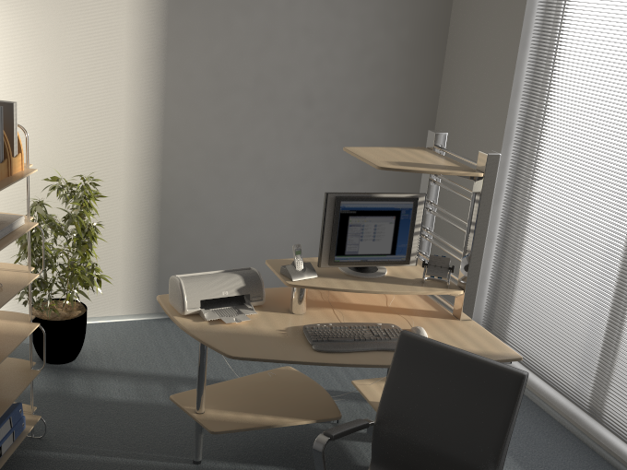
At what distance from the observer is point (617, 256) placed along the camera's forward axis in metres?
4.36

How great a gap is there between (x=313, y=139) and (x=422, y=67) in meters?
0.91

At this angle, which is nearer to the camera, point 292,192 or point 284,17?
point 284,17

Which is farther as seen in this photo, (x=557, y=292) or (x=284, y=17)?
(x=284, y=17)

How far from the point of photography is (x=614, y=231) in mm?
4368

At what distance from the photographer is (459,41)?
5517 mm

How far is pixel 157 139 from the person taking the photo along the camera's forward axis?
201 inches

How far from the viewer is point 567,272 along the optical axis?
15.5ft

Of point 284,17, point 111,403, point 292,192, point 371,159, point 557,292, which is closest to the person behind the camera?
point 371,159

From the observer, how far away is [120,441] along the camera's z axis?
13.2 feet

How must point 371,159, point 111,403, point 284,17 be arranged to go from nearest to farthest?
1. point 371,159
2. point 111,403
3. point 284,17

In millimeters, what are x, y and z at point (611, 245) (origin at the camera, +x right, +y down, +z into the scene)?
(1566, 57, 4397)

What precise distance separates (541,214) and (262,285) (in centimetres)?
188

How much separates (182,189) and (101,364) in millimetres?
1239

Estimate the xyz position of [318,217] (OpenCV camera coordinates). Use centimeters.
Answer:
(3, -12, 571)

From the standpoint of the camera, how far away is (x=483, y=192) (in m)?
3.85

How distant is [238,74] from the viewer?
516 cm

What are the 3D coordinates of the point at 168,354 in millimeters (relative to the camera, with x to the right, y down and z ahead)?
(-893, 734, 4977)

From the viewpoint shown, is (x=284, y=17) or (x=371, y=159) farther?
(x=284, y=17)

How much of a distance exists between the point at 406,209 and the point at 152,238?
1.98 m

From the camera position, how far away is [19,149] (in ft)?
11.4

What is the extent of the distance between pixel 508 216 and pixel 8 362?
3.08 meters

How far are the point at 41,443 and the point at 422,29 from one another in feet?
11.7
